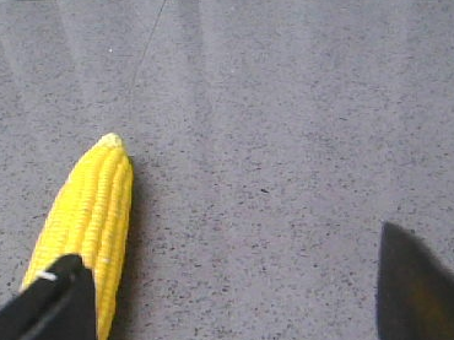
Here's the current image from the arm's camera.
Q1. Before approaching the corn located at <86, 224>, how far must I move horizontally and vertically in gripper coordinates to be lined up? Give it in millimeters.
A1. 83 to the left, 97 down

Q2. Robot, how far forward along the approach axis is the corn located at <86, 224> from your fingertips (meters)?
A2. 0.196

